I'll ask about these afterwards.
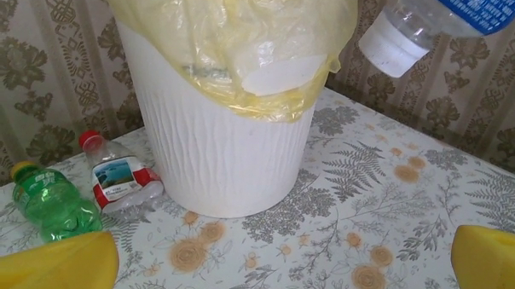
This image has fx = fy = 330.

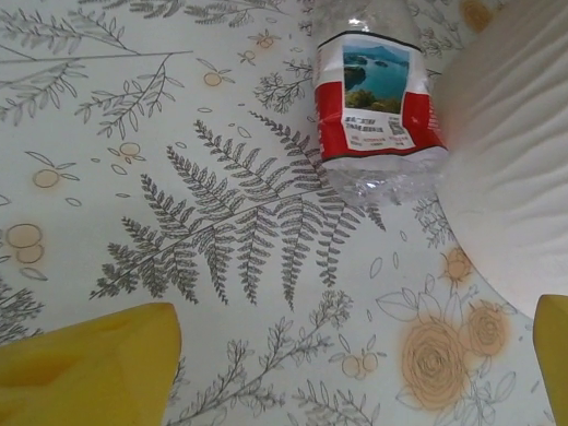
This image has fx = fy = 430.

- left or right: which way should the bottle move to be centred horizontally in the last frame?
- left
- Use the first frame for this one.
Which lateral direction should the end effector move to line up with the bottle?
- left
